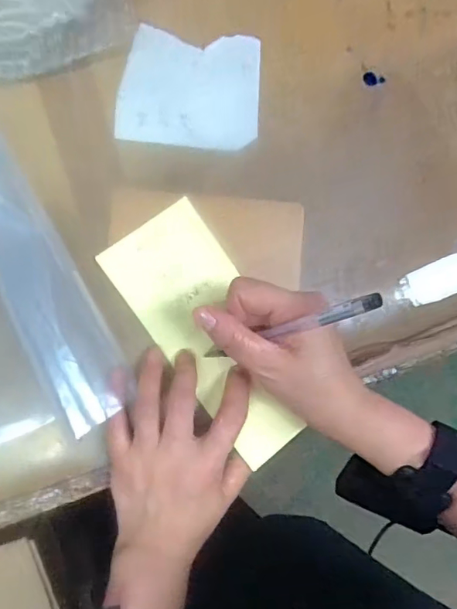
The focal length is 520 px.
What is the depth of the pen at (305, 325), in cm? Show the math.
Edges: (207, 356), (382, 299)
Real size across the view: about 11.5 cm
Apparent size = sqrt((382 - 207)^2 + (356 - 299)^2) = 184 px
Depth = focal length * real size / apparent size = 520 * 11.5 / 184 = 32.5 cm
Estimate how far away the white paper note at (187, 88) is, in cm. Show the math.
Edges: (117, 90), (259, 90)
Real size across the view: about 10.3 cm
Apparent size = 259 - 117 = 142 px
Depth = focal length * real size / apparent size = 520 * 10.3 / 142 = 37.7 cm
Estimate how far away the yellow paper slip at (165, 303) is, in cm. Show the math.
Edges: (140, 225), (292, 439)
Real size across the view: about 19.2 cm
Apparent size = sqrt((292 - 140)^2 + (439 - 225)^2) = 262 px
Depth = focal length * real size / apparent size = 520 * 19.2 / 262 = 38.1 cm
